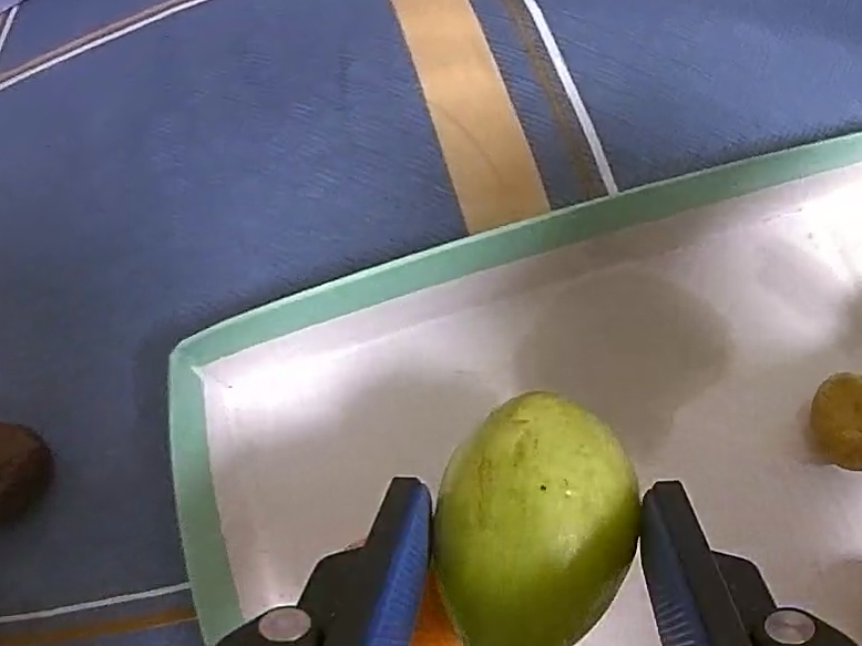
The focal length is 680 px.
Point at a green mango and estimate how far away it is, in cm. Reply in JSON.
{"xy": [537, 499], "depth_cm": 10.5}
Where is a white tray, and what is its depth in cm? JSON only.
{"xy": [691, 309], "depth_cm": 18.7}
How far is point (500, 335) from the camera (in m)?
0.18
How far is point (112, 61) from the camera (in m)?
0.22
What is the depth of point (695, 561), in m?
0.09
